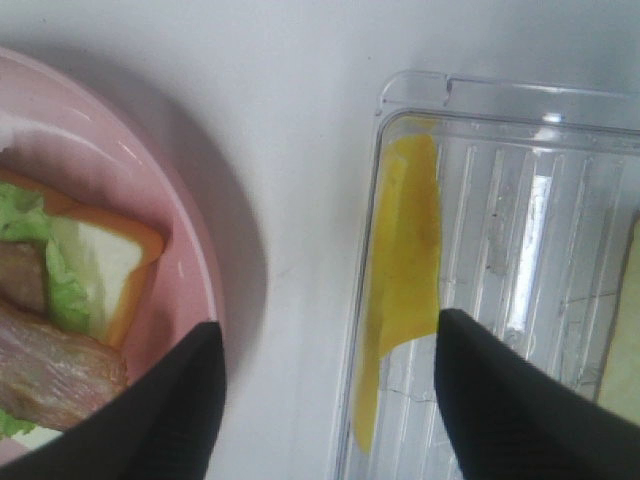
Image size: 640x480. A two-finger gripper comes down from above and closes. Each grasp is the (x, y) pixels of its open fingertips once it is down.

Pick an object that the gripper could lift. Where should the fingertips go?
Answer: [[316, 300], [436, 347]]

